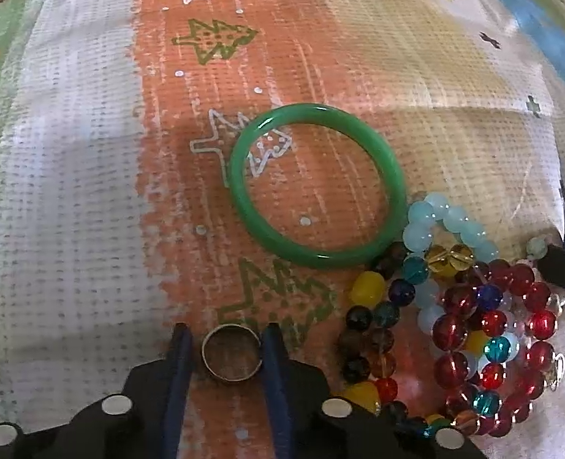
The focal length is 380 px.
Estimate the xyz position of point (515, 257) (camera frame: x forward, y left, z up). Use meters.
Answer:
(0.153, -0.111, -0.012)

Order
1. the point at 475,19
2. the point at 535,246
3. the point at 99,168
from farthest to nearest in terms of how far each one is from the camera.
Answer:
1. the point at 475,19
2. the point at 535,246
3. the point at 99,168

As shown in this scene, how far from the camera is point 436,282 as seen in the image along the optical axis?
133mm

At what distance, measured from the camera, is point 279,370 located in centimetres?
9.2

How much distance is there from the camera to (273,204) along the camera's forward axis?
5.61 inches

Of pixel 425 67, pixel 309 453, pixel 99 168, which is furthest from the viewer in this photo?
pixel 425 67

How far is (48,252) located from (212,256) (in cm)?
6.0

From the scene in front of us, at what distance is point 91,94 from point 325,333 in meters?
0.144

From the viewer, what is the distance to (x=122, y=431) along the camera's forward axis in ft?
0.211

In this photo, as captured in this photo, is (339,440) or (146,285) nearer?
(339,440)

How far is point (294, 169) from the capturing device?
15.1 cm

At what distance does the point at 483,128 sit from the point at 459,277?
0.316 feet

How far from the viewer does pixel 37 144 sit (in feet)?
0.433

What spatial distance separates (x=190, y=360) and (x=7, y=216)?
90 millimetres

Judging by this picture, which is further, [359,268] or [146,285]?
[359,268]

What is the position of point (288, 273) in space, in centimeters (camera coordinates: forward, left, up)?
(13.3, -0.2, -1.5)

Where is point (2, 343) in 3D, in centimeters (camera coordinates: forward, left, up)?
(9.7, 9.3, -3.8)

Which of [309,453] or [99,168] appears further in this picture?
[99,168]

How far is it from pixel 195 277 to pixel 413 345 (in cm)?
8.2

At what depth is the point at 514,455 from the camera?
0.380 ft

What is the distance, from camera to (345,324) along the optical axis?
5.07 inches

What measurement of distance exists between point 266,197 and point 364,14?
14.8cm

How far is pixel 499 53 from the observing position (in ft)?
0.708
